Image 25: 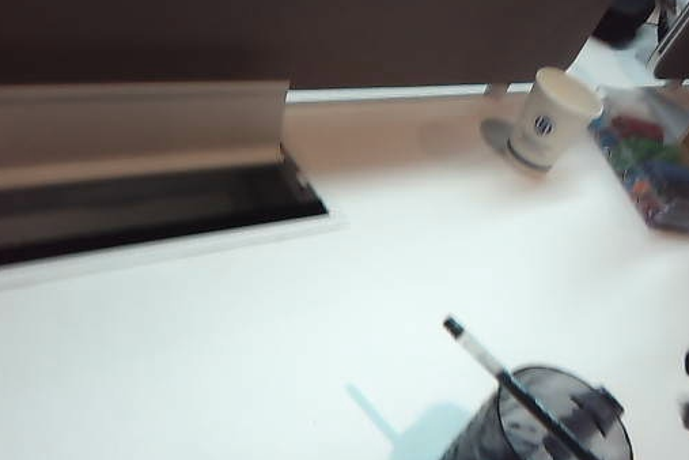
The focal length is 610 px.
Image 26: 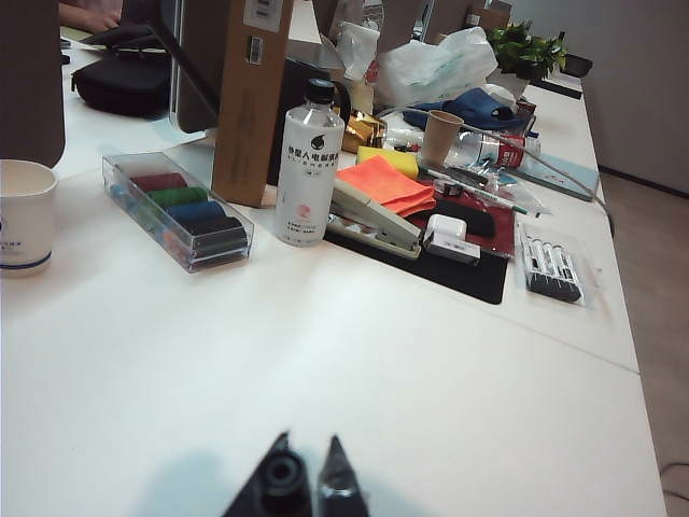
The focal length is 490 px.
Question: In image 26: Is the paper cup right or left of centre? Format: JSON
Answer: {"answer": "left"}

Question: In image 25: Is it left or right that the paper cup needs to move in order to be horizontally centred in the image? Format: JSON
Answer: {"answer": "left"}

